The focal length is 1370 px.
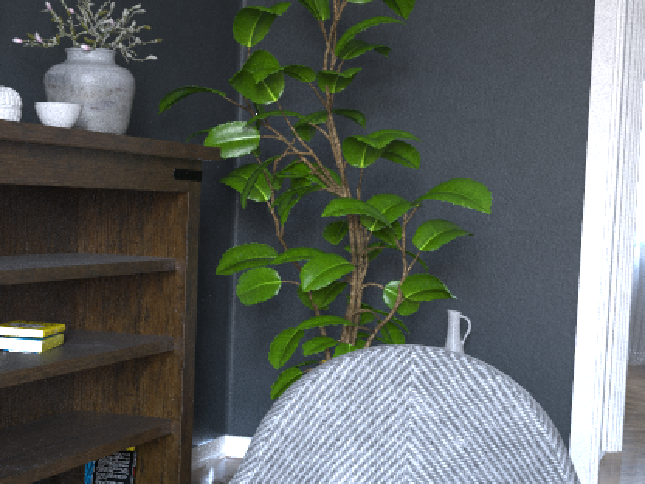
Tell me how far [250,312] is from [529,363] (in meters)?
1.12

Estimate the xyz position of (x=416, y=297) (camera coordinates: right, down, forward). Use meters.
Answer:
(0.28, 0.16, 4.08)

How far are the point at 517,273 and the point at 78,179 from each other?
7.41ft

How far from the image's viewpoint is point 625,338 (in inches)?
233

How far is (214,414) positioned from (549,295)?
1.37 m

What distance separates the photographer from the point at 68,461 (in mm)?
3368

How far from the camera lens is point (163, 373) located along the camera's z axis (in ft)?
13.2

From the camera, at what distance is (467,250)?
5171mm

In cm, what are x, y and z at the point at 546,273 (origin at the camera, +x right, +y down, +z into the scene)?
(82, 12, 508)

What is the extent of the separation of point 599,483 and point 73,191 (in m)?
2.38

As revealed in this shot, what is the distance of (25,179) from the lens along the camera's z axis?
3.05 meters

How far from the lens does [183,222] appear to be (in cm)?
394

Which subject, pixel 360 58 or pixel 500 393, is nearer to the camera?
pixel 500 393

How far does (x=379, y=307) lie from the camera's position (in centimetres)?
527

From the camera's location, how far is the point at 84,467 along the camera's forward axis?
411 centimetres

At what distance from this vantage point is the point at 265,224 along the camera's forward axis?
5409 mm

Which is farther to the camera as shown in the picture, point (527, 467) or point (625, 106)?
point (625, 106)

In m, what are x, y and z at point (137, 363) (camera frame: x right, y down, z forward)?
(-0.55, 0.36, 4.06)

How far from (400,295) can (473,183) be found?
43cm

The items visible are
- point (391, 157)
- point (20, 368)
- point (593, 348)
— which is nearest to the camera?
point (20, 368)

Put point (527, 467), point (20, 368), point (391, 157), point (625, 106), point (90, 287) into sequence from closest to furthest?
point (527, 467) → point (20, 368) → point (90, 287) → point (391, 157) → point (625, 106)

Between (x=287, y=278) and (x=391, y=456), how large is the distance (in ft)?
11.0

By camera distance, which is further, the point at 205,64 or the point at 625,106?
the point at 625,106
